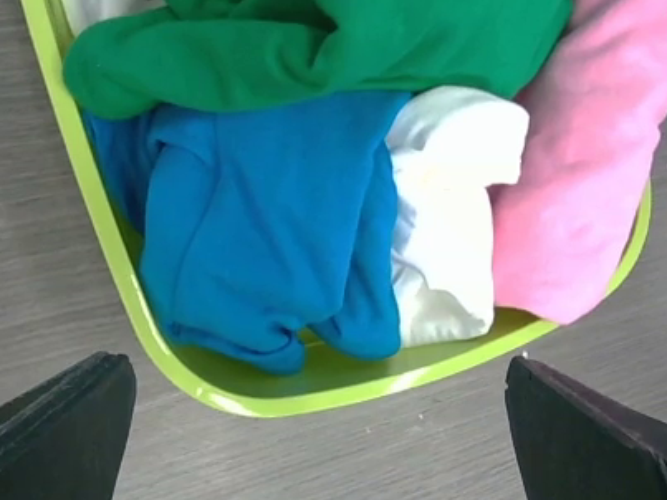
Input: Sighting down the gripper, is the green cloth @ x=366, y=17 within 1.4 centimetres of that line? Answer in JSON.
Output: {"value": false}
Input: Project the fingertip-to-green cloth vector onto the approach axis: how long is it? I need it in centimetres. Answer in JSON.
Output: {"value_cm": 10.4}
